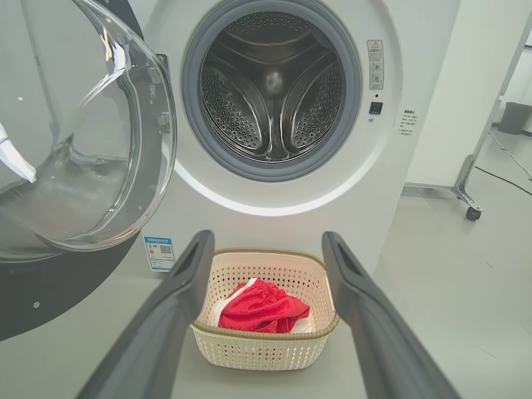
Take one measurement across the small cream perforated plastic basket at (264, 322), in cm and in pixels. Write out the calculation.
Physical size ≈ 23.8 cm
Edges: (263, 370), (267, 249)
Apparent size = √((267 − 263)² + (370 − 249)²) = 121 px
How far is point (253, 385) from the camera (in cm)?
48.1
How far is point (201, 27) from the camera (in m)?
0.412
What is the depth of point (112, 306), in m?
0.549
